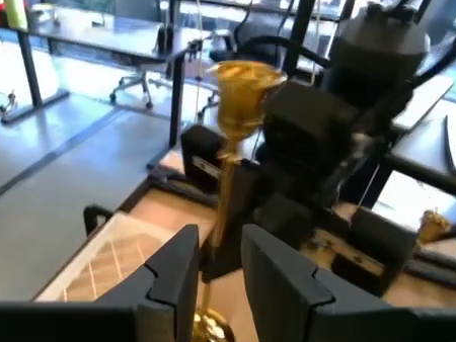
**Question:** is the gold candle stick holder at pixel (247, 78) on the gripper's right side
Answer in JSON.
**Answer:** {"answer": true}

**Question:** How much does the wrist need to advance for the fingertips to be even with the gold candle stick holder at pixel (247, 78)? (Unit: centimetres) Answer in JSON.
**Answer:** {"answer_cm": 6.0}

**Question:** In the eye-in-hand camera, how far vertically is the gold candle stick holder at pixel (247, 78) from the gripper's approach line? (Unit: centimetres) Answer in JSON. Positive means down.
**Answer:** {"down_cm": -4.9}

